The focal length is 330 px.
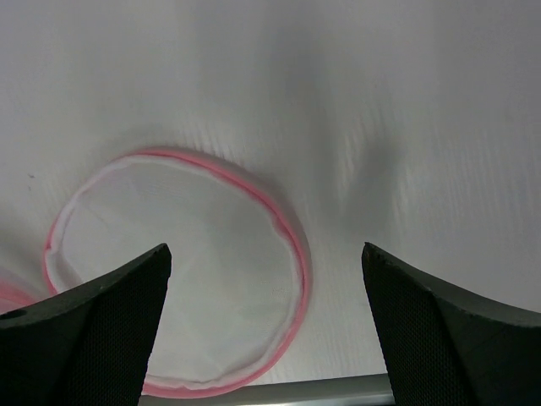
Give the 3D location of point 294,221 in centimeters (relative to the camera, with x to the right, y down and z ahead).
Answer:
(1.4, 0.9, 18.0)

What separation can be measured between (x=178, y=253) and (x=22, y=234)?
10.6 centimetres

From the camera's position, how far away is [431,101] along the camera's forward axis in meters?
0.156

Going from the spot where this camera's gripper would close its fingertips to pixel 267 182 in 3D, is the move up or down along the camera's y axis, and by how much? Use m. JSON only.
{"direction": "up", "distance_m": 0.032}

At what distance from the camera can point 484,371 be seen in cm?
6.5

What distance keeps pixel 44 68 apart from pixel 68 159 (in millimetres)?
51

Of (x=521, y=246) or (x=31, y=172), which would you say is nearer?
(x=521, y=246)

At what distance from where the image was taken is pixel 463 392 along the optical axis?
0.073 m

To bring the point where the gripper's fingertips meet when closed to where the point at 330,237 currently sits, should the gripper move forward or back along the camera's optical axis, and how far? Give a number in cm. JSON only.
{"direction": "forward", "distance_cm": 3.1}

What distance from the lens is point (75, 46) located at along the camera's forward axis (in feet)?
0.573

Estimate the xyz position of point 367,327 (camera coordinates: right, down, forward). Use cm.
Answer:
(5.7, 7.2, 19.1)

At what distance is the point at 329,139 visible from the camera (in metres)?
0.167

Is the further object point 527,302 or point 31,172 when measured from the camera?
point 31,172

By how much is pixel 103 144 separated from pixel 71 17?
66mm

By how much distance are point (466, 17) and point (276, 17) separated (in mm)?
85

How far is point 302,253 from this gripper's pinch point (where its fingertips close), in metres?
0.042

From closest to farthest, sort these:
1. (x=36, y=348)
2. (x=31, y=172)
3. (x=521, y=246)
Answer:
(x=36, y=348), (x=521, y=246), (x=31, y=172)

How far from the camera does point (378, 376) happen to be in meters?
0.198

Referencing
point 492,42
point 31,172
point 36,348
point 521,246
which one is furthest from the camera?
point 31,172

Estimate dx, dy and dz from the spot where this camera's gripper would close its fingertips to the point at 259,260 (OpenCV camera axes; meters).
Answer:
(-0.003, 0.011, 0.041)

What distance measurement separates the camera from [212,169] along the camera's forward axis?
0.180m

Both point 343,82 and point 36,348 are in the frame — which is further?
point 343,82

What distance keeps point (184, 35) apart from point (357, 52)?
86mm

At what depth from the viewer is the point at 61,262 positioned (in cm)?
21.1

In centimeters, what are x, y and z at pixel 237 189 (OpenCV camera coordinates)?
(-1.7, -0.8, 18.1)

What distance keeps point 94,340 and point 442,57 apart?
0.175m

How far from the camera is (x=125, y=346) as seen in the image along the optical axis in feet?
0.335
